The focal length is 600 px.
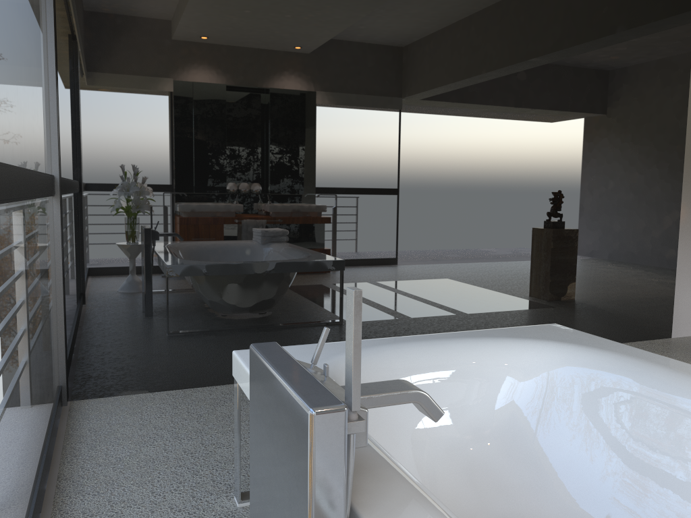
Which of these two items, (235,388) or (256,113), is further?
(256,113)

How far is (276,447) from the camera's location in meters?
1.04

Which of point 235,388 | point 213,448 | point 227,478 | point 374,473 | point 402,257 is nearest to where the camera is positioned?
point 374,473

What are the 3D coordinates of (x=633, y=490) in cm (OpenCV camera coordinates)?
(83, 68, 173)

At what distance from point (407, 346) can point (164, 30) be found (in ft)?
6.38

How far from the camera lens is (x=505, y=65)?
3606mm

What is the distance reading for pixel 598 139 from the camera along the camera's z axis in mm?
3928

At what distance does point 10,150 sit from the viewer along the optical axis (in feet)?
10.1

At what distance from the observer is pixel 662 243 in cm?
423

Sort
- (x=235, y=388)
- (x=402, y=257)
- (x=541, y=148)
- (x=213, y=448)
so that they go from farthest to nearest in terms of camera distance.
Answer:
(x=541, y=148), (x=402, y=257), (x=213, y=448), (x=235, y=388)

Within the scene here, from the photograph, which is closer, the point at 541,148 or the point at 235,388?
the point at 235,388

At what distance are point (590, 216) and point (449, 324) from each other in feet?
4.07

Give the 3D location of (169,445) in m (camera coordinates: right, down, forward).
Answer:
(-0.71, 0.78, 2.41)

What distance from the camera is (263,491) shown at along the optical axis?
1.14 m

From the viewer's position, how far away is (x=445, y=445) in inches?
78.1

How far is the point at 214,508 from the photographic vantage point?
194 cm

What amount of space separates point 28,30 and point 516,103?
2920 millimetres

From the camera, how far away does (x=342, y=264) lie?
11.0 ft

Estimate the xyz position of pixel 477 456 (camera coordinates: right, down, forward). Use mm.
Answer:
(440, 678, 1995)

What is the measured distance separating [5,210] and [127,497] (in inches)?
61.7

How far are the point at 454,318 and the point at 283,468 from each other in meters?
2.76

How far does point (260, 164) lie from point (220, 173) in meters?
0.22
